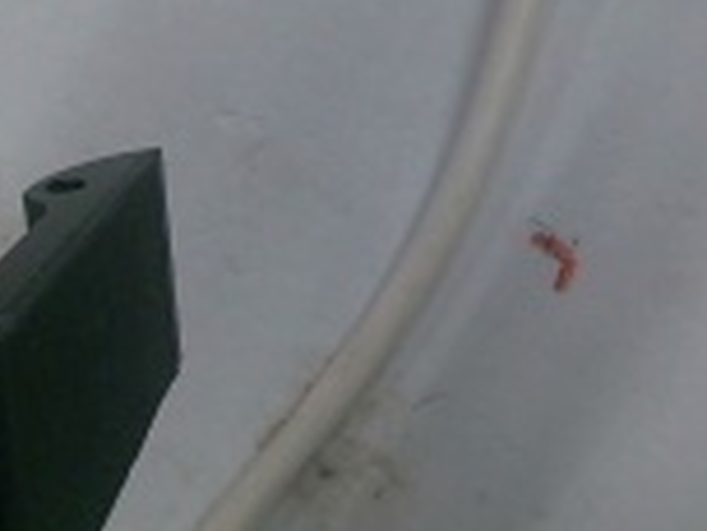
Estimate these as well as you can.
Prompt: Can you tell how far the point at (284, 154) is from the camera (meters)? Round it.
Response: 0.18

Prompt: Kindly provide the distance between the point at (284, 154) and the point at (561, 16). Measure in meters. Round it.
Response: 0.06

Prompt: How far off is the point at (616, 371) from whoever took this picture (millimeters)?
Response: 176

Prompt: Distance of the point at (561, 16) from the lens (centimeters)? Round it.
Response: 18

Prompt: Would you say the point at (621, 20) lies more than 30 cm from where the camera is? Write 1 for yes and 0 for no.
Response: 0

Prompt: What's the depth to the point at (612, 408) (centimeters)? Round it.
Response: 18

